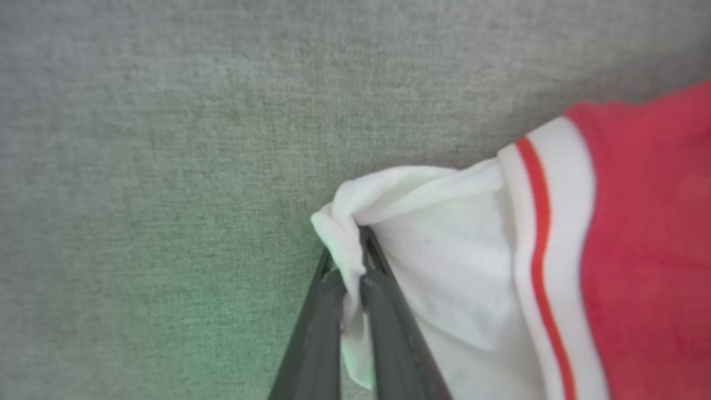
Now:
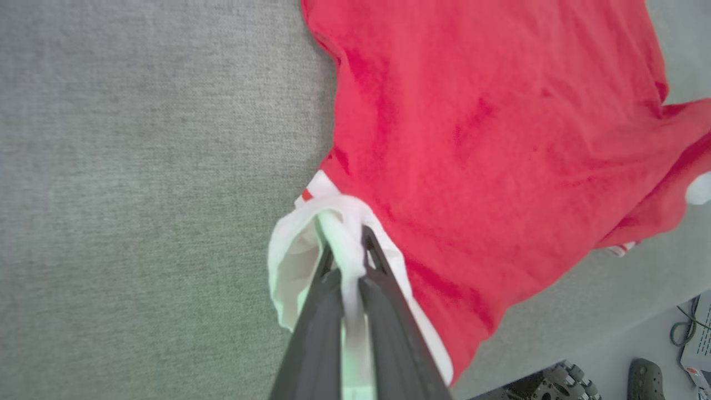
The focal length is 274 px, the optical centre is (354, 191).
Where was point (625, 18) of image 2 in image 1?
out of view
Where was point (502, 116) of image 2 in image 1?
out of view
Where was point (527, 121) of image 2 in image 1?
out of view
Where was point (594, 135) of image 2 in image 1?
out of view
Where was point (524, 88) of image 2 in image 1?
out of view
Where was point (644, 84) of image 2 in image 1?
out of view
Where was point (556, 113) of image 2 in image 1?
out of view
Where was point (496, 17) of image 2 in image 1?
out of view
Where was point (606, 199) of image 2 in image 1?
out of view
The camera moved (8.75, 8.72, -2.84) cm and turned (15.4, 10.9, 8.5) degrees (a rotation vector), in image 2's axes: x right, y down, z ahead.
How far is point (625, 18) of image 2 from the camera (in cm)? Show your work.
In image 1: out of view, so can't triangulate
Depth by eye: about 19.0 cm
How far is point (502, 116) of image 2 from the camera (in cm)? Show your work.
In image 1: out of view, so can't triangulate
Depth by eye: about 14.4 cm
